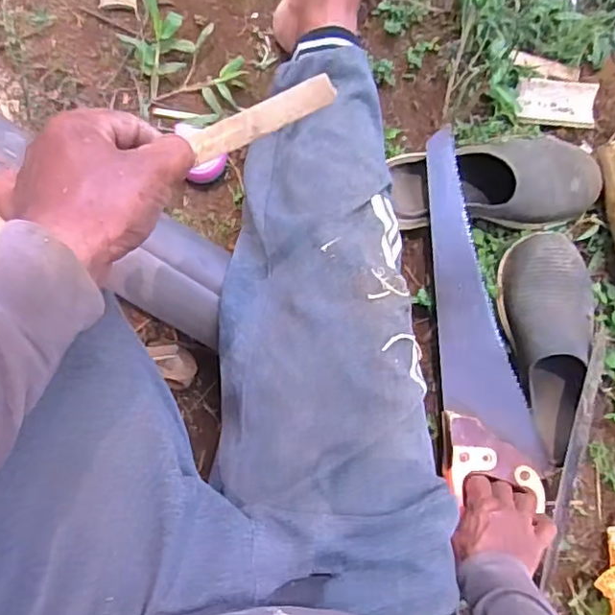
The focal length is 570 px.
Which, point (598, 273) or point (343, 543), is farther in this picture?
point (598, 273)

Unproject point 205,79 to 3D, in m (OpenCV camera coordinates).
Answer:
(-0.124, -0.273, 0.720)

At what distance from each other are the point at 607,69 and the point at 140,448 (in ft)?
2.351

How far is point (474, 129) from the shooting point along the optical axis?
2.338 feet

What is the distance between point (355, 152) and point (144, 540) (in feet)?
1.354

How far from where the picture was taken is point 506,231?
721 mm

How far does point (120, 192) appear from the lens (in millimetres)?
299

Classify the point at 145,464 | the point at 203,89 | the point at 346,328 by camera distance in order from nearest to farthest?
the point at 145,464, the point at 346,328, the point at 203,89

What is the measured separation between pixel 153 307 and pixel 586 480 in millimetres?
553

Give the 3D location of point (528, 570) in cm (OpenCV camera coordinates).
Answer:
(21.5, 25.7, 54.4)

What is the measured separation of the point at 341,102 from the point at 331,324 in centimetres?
25.5

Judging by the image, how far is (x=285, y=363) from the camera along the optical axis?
0.486m

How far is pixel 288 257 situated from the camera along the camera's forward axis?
21.77 inches

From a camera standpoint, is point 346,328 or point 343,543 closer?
point 343,543

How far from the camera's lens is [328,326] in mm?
486

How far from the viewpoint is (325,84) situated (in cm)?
37.6

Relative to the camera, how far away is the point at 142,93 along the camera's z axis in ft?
2.280

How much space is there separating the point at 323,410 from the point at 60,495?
0.207 meters

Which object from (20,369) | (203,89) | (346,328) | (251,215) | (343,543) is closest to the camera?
(20,369)

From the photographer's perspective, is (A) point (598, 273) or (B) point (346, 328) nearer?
(B) point (346, 328)

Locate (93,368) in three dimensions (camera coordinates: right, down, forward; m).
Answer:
(-0.137, 0.040, 0.361)

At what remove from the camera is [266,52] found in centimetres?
73.6

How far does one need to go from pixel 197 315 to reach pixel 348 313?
171 mm
